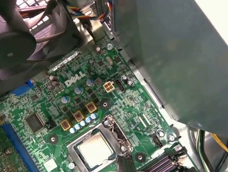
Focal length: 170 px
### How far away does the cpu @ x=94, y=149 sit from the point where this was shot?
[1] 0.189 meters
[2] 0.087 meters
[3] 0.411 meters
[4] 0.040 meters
1

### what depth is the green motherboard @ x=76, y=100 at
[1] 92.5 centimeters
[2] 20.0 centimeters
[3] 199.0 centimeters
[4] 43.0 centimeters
2

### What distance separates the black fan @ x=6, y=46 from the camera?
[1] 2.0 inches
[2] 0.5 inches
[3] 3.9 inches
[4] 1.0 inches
3

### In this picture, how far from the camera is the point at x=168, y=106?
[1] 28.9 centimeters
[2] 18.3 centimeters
2

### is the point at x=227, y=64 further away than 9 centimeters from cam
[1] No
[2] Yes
1

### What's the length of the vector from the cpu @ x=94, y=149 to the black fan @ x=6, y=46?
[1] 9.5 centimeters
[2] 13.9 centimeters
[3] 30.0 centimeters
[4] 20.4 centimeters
2

